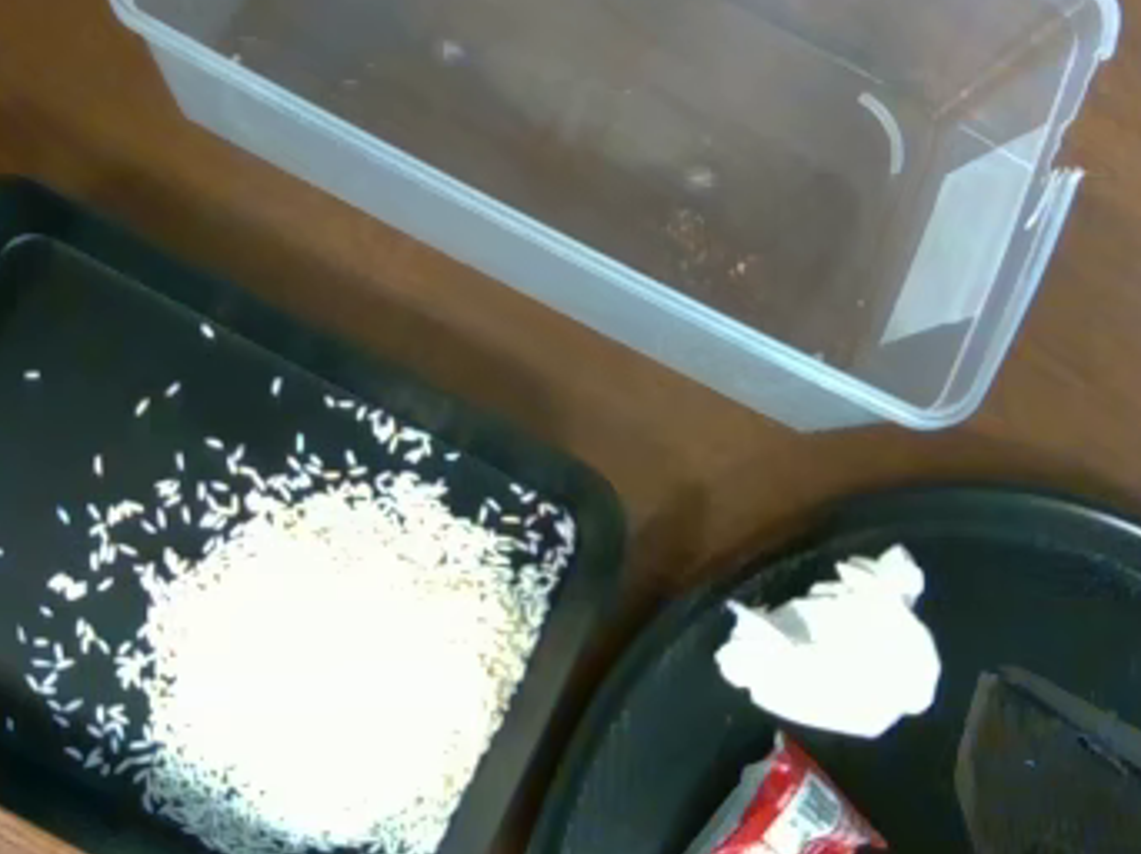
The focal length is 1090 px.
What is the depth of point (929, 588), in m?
0.427
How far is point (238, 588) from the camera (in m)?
0.400
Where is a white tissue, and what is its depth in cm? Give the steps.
Location: (832, 658)
Opposite edges: (749, 690), (923, 624)
Apparent size = sqrt((923 - 749)^2 + (690 - 624)^2) = 186 px
True size ≈ 6.5 cm
Depth = focal length * true size / apparent size = 1090 * 6.5 / 186 = 38.1 cm
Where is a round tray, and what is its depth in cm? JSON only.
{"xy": [1069, 595], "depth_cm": 43.2}
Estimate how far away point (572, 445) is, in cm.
42.8
